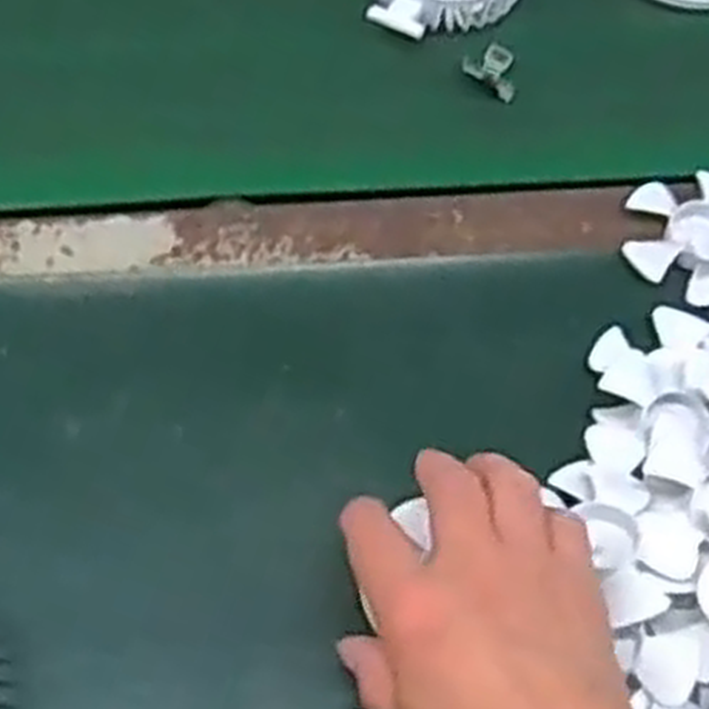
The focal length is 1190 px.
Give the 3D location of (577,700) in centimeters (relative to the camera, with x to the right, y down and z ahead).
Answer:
(6.7, 10.4, 36.1)

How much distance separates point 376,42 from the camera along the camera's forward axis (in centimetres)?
63.5

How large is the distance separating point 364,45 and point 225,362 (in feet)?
0.68

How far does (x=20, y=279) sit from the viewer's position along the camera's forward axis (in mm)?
557

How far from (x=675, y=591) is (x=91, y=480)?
24.6 centimetres

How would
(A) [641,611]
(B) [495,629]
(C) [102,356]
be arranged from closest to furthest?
(B) [495,629] → (A) [641,611] → (C) [102,356]

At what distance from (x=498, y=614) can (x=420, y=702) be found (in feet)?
0.12

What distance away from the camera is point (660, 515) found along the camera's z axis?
1.563ft

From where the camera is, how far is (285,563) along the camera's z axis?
496 millimetres

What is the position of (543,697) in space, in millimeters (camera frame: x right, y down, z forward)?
(57, 103, 359)

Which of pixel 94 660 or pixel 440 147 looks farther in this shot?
pixel 440 147

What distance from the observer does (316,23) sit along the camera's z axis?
0.64m

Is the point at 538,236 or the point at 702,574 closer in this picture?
the point at 702,574

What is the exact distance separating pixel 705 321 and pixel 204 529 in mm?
242

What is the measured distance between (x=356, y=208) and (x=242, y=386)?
11.1cm

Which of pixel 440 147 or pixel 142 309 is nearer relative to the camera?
pixel 142 309

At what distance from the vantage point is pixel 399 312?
54.8cm

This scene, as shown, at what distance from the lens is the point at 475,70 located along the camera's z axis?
2.006 feet

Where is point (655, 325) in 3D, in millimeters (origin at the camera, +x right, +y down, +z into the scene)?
(136, -13, 538)

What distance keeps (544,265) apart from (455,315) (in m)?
0.05

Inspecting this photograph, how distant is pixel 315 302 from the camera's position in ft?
1.81

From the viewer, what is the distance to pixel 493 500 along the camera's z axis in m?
0.42

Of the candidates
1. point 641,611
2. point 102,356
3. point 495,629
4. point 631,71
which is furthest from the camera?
point 631,71
